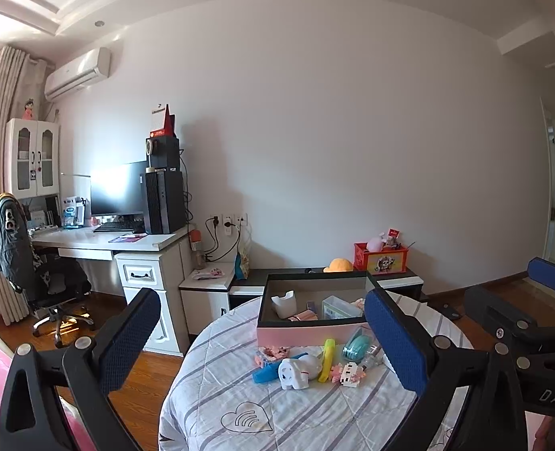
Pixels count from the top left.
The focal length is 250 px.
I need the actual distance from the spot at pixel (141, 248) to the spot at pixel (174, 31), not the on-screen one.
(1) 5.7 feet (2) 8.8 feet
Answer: (1)
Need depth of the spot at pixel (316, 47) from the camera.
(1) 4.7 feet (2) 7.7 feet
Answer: (1)
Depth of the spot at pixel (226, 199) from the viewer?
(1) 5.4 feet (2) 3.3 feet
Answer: (1)
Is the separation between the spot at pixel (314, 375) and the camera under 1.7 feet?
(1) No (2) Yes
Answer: (2)
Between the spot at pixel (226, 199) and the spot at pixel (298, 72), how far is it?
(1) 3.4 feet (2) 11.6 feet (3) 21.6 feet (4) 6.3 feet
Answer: (1)
